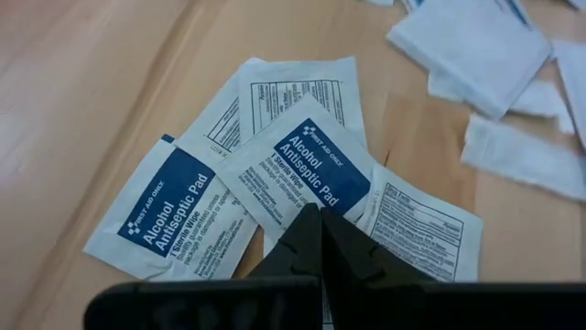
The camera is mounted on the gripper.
lateral correction for the alcohol pad packet @ x=176, y=229: Left.
